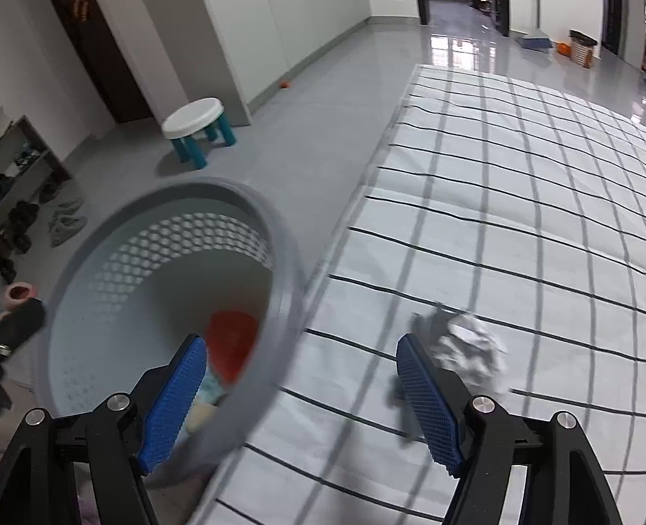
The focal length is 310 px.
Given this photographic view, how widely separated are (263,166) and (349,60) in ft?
3.67

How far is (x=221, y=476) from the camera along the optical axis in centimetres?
13.7

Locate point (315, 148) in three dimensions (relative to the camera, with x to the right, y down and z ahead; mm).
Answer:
(-23, -411, 1082)

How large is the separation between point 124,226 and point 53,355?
0.15 metres

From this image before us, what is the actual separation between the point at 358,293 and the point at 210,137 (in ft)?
4.36

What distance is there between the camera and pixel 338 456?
0.457 feet

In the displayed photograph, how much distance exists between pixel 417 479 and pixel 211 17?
135.9cm

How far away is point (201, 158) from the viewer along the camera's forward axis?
1.12 m

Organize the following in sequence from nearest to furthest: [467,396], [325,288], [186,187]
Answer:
[467,396] → [325,288] → [186,187]

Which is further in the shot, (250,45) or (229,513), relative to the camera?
(250,45)

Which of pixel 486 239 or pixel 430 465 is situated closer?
pixel 430 465

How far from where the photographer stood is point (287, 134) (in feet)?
3.87

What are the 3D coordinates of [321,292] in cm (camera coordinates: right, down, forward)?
(-0.1, 1.9, 19.8)

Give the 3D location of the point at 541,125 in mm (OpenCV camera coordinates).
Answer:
(261, -161, 276)

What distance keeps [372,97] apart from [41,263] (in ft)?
5.79

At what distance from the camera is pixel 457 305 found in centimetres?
17.7

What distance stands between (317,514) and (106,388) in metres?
0.27

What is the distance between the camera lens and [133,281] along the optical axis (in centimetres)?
31.4

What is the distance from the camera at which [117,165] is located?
1404 millimetres

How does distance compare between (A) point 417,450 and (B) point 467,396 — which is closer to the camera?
(B) point 467,396

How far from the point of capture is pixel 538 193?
21.7 centimetres

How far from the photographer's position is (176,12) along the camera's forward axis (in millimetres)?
849

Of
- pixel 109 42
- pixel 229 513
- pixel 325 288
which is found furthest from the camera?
pixel 109 42
